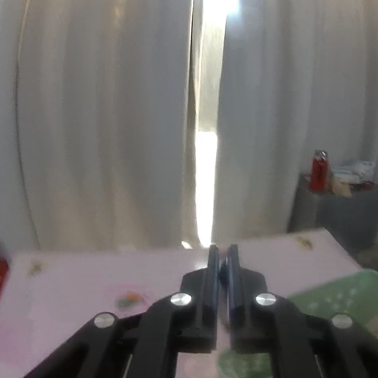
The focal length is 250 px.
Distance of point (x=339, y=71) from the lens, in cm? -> 104.3 centimeters.
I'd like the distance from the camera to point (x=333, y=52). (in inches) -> 39.3 inches.
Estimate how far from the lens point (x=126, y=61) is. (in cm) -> 93.9 centimeters.
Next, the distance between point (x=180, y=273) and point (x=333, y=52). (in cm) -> 131.1 centimeters.
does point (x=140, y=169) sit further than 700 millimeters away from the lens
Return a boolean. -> True
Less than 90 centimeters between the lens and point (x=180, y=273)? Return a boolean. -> True
